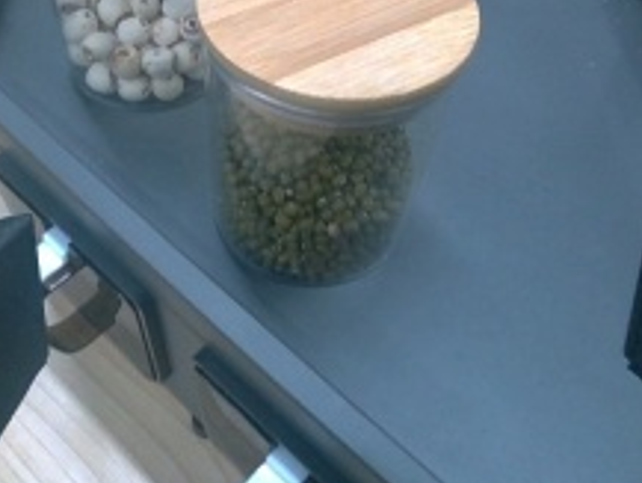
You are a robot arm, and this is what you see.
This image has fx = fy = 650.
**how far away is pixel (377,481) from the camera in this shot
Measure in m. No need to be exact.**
Approx. 0.15 meters.

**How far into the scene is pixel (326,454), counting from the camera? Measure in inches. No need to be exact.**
Approx. 7 inches.

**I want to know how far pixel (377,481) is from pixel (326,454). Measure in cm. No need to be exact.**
Approx. 2 centimeters.

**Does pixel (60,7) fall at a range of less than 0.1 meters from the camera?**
No.

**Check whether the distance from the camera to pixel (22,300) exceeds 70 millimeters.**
Yes.

